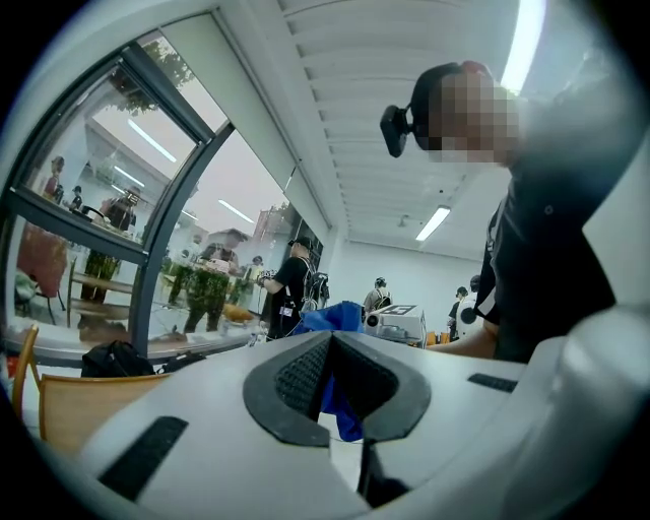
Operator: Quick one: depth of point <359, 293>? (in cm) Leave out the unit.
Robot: 350.3
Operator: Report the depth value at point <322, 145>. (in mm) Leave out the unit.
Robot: 1619
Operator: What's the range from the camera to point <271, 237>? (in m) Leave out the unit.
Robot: 1.836
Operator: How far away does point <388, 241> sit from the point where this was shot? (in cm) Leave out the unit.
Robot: 373.7
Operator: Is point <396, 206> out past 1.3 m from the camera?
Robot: Yes.
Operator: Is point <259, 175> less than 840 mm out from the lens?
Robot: No.
